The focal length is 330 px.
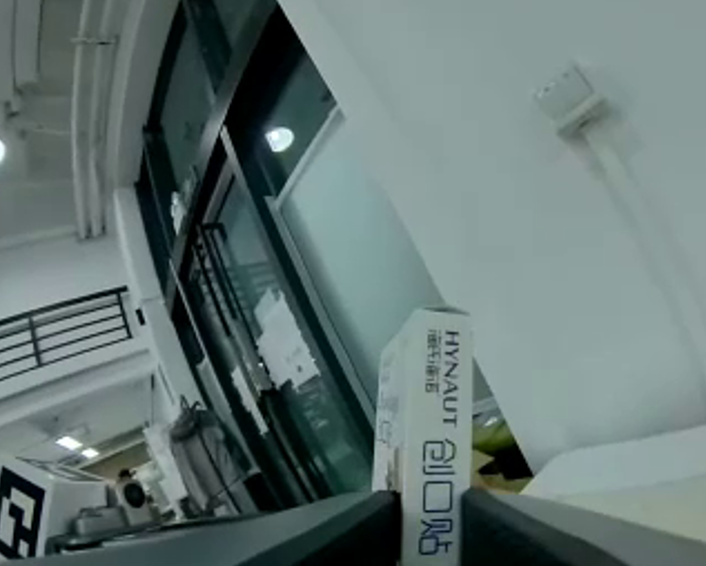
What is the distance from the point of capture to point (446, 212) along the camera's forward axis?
0.595 m

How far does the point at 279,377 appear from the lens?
1.962m

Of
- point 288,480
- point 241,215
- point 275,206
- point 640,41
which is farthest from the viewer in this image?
point 288,480

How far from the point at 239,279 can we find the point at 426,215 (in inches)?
68.54

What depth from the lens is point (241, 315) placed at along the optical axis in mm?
2164

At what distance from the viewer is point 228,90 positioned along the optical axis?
1722 mm

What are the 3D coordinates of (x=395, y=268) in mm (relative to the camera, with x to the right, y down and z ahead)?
(145, -52, 1175)

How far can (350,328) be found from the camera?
4.716 ft

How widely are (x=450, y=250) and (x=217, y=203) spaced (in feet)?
6.458

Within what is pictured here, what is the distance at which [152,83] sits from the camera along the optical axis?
3.311 m

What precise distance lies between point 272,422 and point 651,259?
2114 mm

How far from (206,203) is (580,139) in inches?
93.21

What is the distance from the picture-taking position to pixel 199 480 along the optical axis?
234.8 centimetres

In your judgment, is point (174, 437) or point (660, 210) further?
point (174, 437)

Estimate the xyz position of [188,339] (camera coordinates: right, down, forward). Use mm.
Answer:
(-1831, 584, 3641)

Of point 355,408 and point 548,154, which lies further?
point 355,408

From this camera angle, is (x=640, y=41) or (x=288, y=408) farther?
(x=288, y=408)

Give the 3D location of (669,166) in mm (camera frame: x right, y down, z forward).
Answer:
(406, -174, 319)

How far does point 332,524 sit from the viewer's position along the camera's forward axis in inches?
3.01

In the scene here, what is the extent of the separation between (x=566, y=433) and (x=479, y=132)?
54.7 cm

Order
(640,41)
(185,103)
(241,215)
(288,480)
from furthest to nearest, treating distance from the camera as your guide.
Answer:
1. (185,103)
2. (288,480)
3. (241,215)
4. (640,41)

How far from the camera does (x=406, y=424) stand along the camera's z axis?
97mm

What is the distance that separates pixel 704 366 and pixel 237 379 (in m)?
2.754
